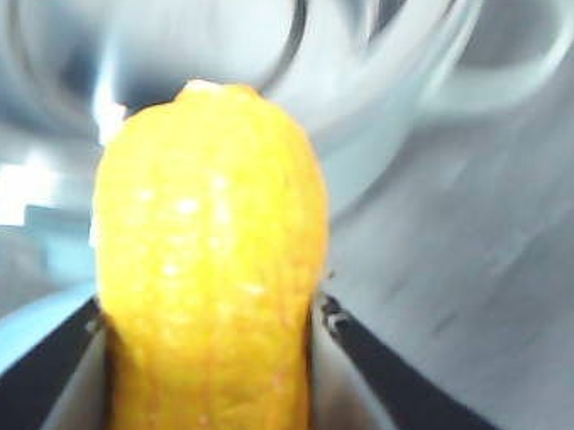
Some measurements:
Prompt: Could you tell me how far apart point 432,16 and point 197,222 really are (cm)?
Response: Estimated: 14.9 centimeters.

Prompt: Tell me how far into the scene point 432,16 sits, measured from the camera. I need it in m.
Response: I'd estimate 0.234 meters.

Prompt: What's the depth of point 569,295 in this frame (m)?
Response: Somewhere near 0.352 meters.

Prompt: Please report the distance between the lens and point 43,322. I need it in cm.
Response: The camera is 31.2 centimeters from point 43,322.

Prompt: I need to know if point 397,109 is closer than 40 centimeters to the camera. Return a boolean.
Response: True

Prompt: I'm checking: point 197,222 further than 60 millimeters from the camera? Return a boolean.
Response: True

